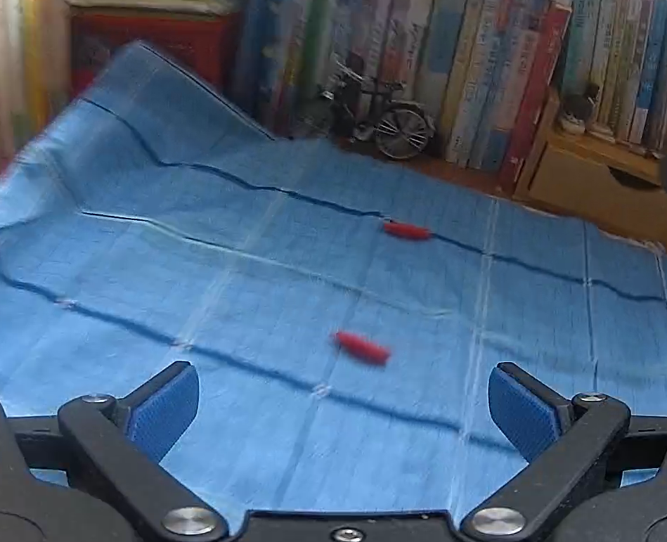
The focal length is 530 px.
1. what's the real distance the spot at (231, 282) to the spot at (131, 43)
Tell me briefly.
Estimated: 13.1 in.
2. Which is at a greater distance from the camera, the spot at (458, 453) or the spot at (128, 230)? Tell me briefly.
It would be the spot at (128, 230).
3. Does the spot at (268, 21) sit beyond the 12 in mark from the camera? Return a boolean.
true
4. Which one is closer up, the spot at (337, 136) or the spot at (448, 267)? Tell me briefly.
The spot at (448, 267) sits closer.
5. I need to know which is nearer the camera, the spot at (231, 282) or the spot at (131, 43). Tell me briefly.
Pretty sure it's the spot at (231, 282).
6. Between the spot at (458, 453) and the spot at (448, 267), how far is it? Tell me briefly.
7.6 in
